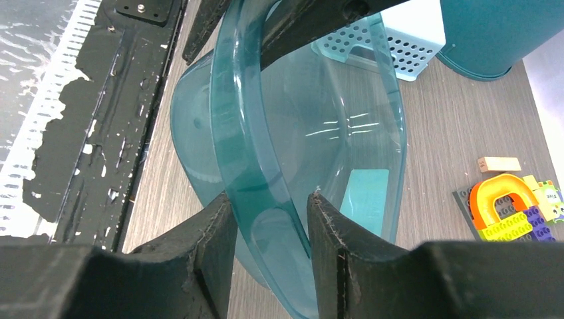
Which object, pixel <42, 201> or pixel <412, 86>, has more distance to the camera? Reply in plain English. Pixel <412, 86>.
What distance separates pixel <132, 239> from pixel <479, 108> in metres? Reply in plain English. Roughly 0.618 meters.
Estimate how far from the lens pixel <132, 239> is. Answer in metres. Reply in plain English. I'd say 0.317 meters.
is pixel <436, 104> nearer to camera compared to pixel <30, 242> No.
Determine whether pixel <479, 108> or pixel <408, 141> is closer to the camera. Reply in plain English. That's pixel <408, 141>.
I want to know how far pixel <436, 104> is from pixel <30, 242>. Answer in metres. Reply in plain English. About 0.612 meters.
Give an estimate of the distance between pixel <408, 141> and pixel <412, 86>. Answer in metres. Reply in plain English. About 0.116 meters.
